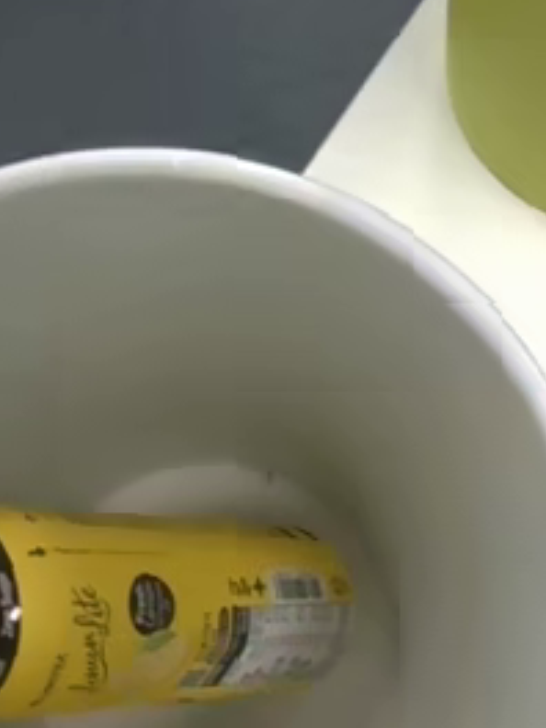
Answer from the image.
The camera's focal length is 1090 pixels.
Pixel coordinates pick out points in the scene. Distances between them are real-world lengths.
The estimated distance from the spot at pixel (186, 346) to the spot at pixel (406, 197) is 18 cm.
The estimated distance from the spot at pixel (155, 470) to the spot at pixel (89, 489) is 3 cm.
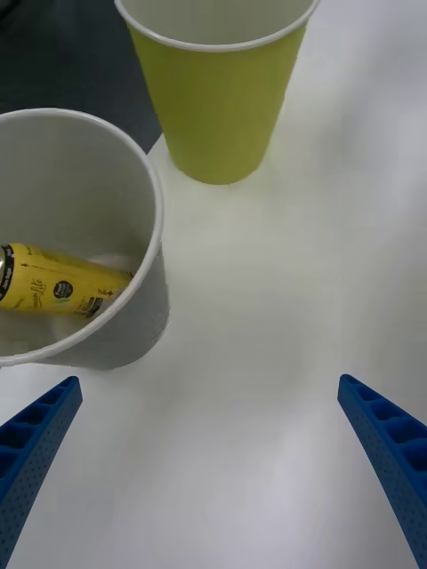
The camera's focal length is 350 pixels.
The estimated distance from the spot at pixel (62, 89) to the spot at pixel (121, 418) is 165 cm.
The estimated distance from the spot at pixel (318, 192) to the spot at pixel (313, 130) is 12 cm.
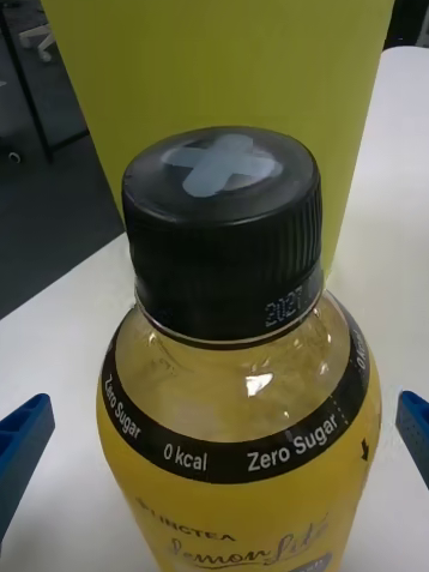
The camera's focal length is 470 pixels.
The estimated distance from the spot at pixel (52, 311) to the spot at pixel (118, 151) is 14 cm.
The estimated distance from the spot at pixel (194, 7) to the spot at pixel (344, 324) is 15 cm.
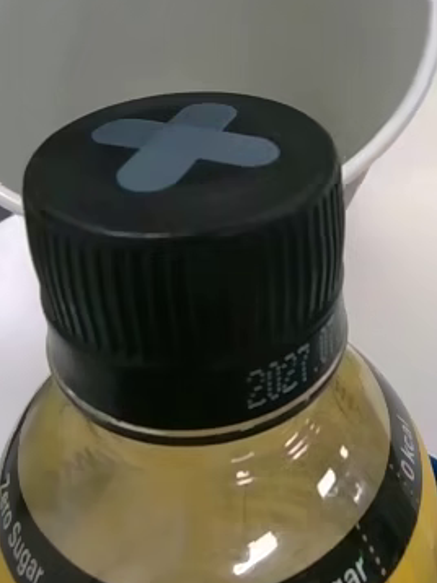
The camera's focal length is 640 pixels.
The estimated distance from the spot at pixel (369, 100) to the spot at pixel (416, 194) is 17 cm.
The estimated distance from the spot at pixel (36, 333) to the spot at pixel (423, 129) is 31 cm.
